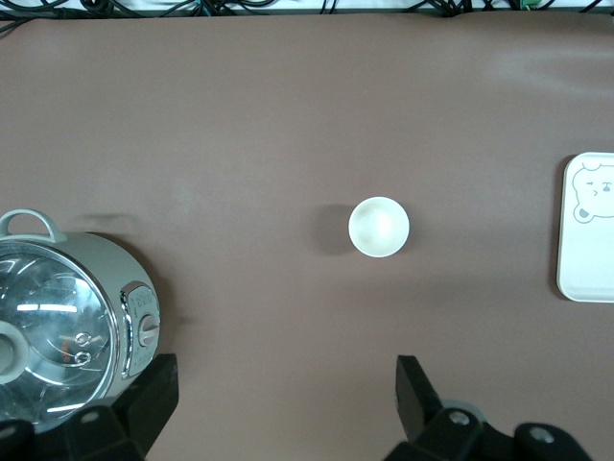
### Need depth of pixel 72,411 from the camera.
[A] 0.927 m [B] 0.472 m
[B]

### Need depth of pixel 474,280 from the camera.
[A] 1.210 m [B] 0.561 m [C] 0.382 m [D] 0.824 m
[B]

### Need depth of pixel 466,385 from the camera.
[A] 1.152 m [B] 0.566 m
[B]

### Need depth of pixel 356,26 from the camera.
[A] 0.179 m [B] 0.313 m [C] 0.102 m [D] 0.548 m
[D]

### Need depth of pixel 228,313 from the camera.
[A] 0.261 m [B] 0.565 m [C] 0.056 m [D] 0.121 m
[B]

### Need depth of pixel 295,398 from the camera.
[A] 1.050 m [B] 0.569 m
[B]

